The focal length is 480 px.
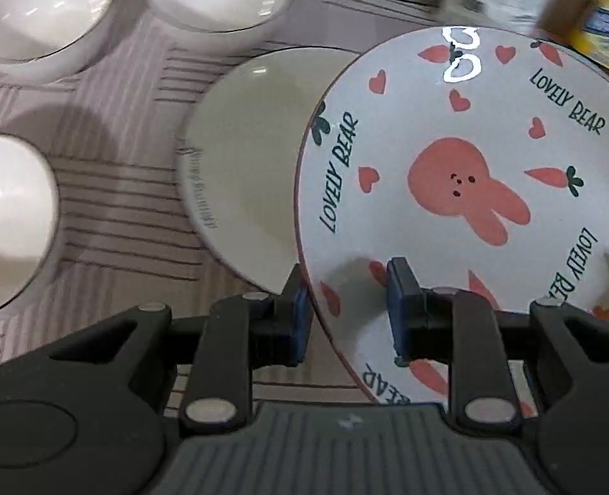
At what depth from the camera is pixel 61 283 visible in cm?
27.0

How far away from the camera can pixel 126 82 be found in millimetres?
327

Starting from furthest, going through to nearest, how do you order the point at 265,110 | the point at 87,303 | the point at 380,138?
the point at 265,110 > the point at 87,303 > the point at 380,138

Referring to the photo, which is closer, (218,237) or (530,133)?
(530,133)

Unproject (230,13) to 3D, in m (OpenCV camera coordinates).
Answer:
(-0.066, -0.193, 0.363)

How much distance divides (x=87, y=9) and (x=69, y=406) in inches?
15.11

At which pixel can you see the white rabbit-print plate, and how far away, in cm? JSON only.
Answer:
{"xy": [500, 177], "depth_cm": 18.4}

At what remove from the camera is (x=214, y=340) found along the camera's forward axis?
0.089 m

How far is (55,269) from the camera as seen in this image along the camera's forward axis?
0.271 meters

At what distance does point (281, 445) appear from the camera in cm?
5.7

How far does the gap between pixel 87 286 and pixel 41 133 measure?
119 mm

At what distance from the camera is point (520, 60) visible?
18.1cm

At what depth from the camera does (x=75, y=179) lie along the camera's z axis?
0.294 m

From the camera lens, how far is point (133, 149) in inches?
12.31

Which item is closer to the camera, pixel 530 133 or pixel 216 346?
pixel 216 346

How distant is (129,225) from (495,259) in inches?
8.74

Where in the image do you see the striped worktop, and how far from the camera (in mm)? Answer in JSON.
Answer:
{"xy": [111, 158], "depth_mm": 307}

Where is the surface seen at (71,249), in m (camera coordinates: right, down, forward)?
(-0.148, 0.006, 0.277)

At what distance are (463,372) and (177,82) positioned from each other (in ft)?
1.063
